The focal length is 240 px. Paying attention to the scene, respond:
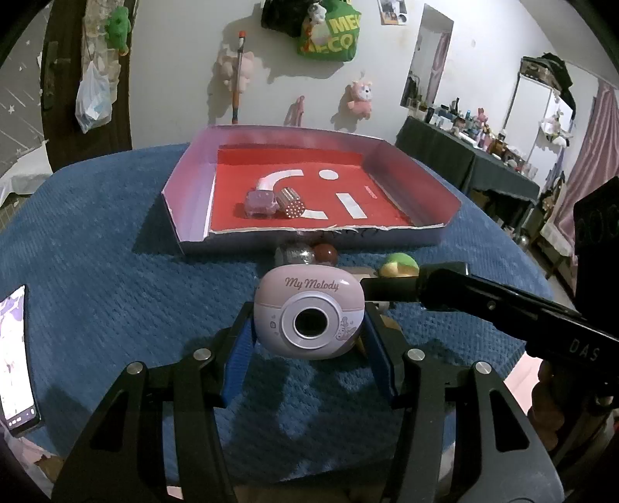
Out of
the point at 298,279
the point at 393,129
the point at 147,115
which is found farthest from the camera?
the point at 393,129

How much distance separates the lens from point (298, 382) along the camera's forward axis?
0.464 ft

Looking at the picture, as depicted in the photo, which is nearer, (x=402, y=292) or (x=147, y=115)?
(x=402, y=292)

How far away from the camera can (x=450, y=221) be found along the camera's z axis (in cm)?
25.3

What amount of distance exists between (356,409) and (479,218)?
0.452 m

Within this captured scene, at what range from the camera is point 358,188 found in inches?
14.35

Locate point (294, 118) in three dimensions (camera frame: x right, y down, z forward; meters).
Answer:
(-0.077, -0.789, 1.321)

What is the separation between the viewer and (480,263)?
0.905 feet

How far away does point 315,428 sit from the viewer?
0.118m

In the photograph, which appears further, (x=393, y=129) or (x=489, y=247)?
(x=393, y=129)

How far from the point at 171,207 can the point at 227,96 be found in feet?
4.324

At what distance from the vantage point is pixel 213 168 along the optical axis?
1.120 ft

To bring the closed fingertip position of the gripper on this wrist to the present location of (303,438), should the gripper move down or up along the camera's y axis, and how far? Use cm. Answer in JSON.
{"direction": "down", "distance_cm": 8.3}

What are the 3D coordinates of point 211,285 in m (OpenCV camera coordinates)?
(-0.080, 0.032, 0.187)

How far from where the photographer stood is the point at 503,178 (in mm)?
1111

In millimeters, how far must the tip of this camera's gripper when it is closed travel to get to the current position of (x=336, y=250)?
118

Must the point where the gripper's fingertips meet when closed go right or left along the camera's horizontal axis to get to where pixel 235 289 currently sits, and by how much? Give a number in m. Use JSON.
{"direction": "left", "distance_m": 0.059}

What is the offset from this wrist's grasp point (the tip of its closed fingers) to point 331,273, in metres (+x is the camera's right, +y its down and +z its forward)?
(0.011, -0.023, -0.028)

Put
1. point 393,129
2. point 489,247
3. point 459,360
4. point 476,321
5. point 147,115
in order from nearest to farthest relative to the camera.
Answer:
point 459,360
point 476,321
point 489,247
point 147,115
point 393,129

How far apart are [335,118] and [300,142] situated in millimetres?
1207

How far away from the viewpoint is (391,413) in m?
0.129

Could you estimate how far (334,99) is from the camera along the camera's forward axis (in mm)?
1279

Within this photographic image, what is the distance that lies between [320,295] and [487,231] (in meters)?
0.429

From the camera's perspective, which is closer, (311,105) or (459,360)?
(459,360)

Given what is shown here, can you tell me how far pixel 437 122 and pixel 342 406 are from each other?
183.3 cm

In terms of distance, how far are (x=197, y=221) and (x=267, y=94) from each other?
1.276 meters

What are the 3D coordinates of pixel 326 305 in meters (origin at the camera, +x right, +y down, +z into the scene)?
(0.008, 0.024, 0.098)
